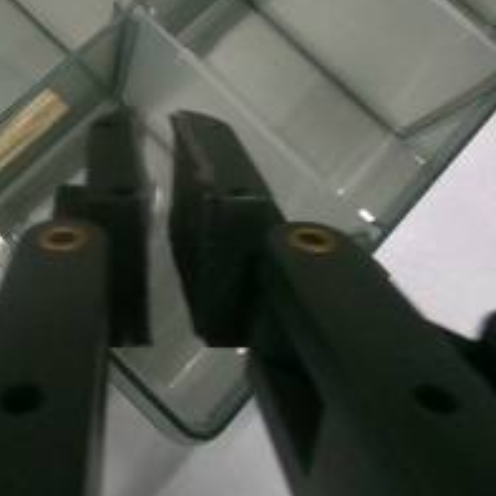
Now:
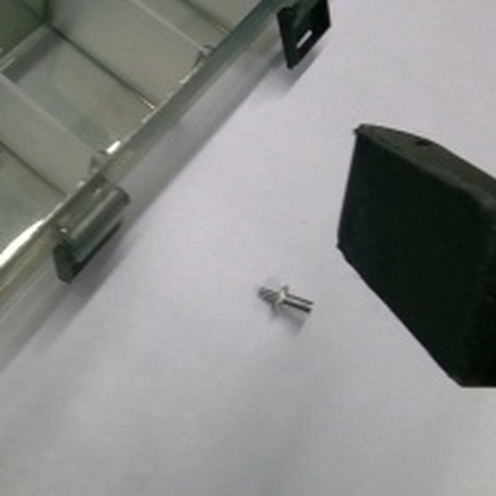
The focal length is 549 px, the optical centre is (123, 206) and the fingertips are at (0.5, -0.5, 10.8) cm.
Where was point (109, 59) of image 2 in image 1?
[315, 41]
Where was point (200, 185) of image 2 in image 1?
[427, 225]
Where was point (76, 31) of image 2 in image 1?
out of view
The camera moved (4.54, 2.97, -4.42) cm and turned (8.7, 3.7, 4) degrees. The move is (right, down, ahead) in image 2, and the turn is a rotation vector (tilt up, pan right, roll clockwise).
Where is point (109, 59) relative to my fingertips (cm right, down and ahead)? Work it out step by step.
Match in image 1: (315, 41)
Lens distortion: small
Corrected for the turn = (315, 41) rotated by (-8.7, -3.7, -4) degrees = (262, 120)
Disparity in x = 262 − 109 = 153 px
Pixels from centre = 262 − 123 = 139 px
Depth = (focal length × move right − pixels from centre × move ahead) ÷ disparity = (549 × 4.54 − 139 × (-4.42)) ÷ 153 = (2492.46 − (-614.38)) ÷ 153 = 3106.84 ÷ 153 = 20.3 cm
Right of the camera = (x − centre x) × depth ÷ focal length = (109 − 123) × 20.3 ÷ 549 = -0.5 cm
Down from the camera = (y − centre y) × depth ÷ focal length = (59 − 206) × 20.3 ÷ 549 = -5.4 cm
Offset = (right, down, depth) − fingertips = (-0.5, -5.4, 20.3) − (0.5, -0.5, 10.8) = (-1.0, -4.9, 9.5) cm
Between the fingers? no
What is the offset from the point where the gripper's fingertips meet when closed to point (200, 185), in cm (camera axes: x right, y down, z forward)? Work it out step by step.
Match in image 1: (427, 225)
Lens distortion: small
Corrected for the turn = (427, 225) rotated by (-8.7, -3.7, -4) degrees = (389, 288)
Disparity in x = 389 − 200 = 189 px
Pixels from centre = 389 − 123 = 266 px
Depth = (focal length × move right − pixels from centre × move ahead) ÷ disparity = (549 × 4.54 − 266 × (-4.42)) ÷ 189 = (2492.46 − (-1175.72)) ÷ 189 = 3668.18 ÷ 189 = 19.4 cm
Right of the camera = (x − centre x) × depth ÷ focal length = (200 − 123) × 19.4 ÷ 549 = 2.7 cm
Down from the camera = (y − centre y) × depth ÷ focal length = (185 − 206) × 19.4 ÷ 549 = -0.7 cm
Offset = (right, down, depth) − fingertips = (2.7, -0.7, 19.4) − (0.5, -0.5, 10.8) = (2.2, -0.2, 8.6) cm
Between the fingers? no
